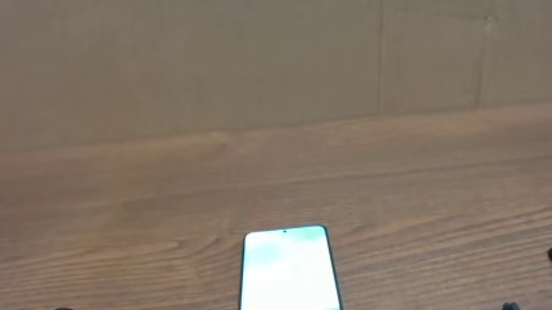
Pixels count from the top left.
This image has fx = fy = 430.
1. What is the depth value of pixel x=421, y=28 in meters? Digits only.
0.577
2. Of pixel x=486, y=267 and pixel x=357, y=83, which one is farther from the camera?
pixel x=357, y=83
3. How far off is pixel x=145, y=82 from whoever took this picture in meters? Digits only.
0.599
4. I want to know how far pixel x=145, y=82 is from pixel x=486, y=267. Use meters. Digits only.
0.476
